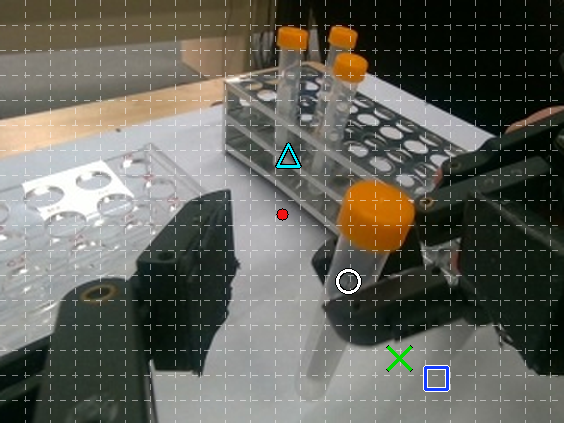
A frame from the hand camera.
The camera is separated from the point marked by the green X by 23cm.
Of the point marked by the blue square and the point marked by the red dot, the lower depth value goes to the point marked by the blue square.
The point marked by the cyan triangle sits 30cm from the camera.
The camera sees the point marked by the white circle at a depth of 12cm.
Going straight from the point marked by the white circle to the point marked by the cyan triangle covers 20cm.
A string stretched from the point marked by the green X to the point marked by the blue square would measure 2cm.
